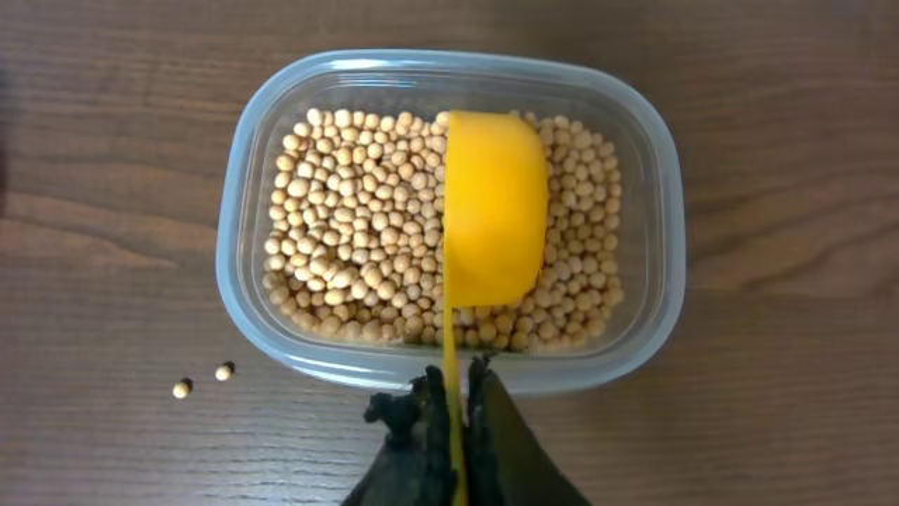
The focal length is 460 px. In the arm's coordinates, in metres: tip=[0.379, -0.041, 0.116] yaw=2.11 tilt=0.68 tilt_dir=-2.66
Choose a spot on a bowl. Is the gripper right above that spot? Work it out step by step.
Bowl: pixel (385, 82)
Spot straight below the gripper: (433, 388)
Offset right in the image ≈ -0.020 m
Offset up in the image ≈ 0.115 m
Image right, in the arm's axes = (cos(yaw), sin(yaw)) = (cos(2.11), sin(2.11)) = (-0.513, 0.858)
Image up, in the arm's axes = (-sin(yaw), cos(yaw)) = (-0.858, -0.513)
Move = offset right × image right + offset up × image up = -0.020 × (-0.513, 0.858) + 0.115 × (-0.858, -0.513) = (-0.088, -0.076) m
Goal = tip + move = (0.379, -0.041) + (-0.088, -0.076) = (0.291, -0.117) m
Distance to move = √((-0.088)² + (-0.076)²) = 0.116 m
Lined up (within 0.02 m)? 0.116 ≥ 0.02, so no
